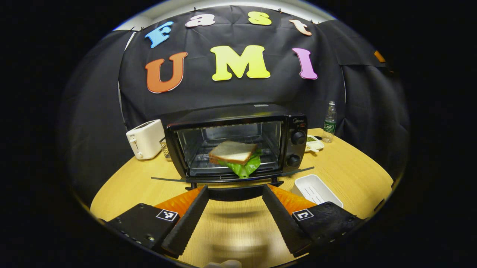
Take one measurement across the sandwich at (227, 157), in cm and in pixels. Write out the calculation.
Physical size ≈ 13.1 cm
Edge pixels: (208, 155), (260, 162)
Size in pixels = √((260 − 208)² + (162 − 155)²) = 52 px
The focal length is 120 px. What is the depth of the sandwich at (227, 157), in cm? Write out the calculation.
Distance from the camera = focal length × physical size / size in pixels = 120 × 13.1 / 52 = 30.2 cm
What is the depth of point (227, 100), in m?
0.580
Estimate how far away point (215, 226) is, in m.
0.170
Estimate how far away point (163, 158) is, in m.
0.430
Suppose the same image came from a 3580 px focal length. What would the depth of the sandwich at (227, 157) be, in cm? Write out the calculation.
Distance from the camera = focal length × physical size / size in pixels = 3580 × 13.1 / 52 = 901.9 cm
